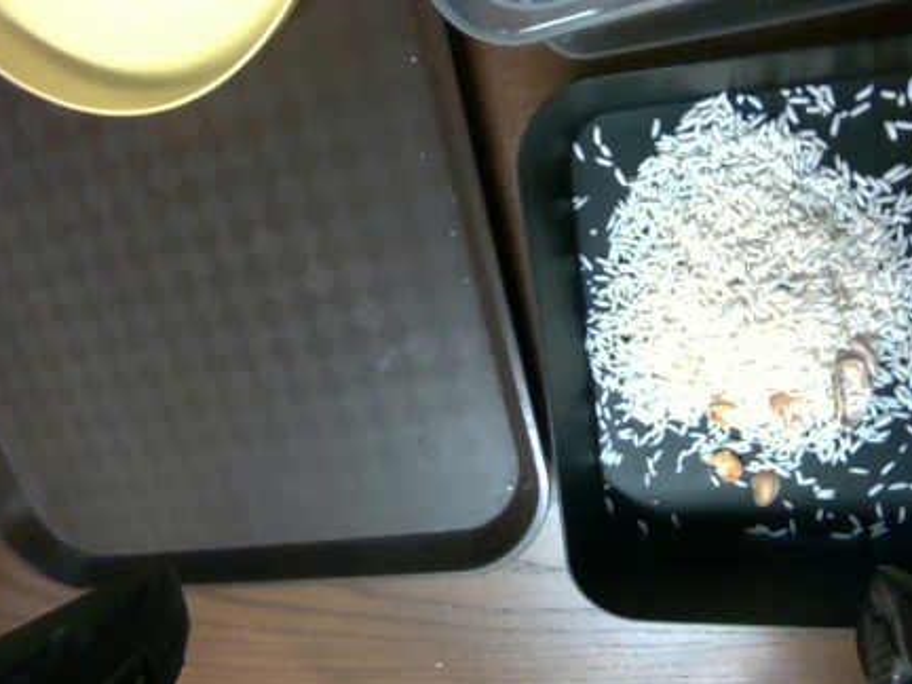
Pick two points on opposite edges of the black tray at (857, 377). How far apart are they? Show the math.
Real size: about 19.0 cm
Opposite edges: (857, 45), (857, 606)
Size in the image = 606 - 45 = 561 px
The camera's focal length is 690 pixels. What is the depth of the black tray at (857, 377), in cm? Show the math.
Distance from the camera = focal length * real size / size in the image = 690 * 19.0 / 561 = 23.4 cm
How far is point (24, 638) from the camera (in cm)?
7.0
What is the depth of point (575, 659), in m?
0.318
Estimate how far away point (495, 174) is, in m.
0.247
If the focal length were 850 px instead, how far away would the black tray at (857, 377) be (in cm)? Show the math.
Distance from the camera = focal length * real size / size in the image = 850 * 19.0 / 561 = 28.8 cm
